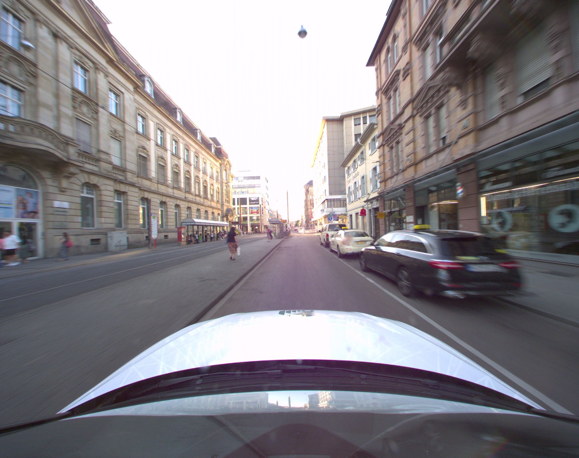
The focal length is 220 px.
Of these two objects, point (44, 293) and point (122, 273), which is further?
point (122, 273)

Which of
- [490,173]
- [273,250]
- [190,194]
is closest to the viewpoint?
[490,173]

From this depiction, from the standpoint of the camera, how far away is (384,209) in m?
17.1

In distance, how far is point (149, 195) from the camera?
25.0 m

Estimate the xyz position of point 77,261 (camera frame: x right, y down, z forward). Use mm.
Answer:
(-11408, 1778, 11455)

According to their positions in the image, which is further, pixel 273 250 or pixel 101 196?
pixel 101 196

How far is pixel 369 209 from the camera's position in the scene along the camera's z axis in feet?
70.7

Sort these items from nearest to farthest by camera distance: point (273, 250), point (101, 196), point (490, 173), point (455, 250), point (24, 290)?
point (455, 250), point (24, 290), point (490, 173), point (273, 250), point (101, 196)

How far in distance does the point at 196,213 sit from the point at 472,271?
38.5m

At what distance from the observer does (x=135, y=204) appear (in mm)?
21963

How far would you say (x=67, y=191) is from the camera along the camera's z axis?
49.5ft

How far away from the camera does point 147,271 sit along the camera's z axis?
26.9 ft

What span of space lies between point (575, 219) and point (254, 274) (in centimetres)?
888

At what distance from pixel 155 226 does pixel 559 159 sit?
79.2 feet

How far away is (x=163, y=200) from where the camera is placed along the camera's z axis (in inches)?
1087

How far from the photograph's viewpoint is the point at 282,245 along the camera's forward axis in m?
20.2

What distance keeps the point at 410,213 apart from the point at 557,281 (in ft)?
27.8

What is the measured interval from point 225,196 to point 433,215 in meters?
46.6

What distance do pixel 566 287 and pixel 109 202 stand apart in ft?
85.3

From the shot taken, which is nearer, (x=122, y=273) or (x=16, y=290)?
(x=16, y=290)

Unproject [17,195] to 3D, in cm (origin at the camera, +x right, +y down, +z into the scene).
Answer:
(-1627, -189, 1275)

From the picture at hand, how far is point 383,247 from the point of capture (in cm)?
626

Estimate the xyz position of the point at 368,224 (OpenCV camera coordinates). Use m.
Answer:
(7.50, -0.31, 21.73)
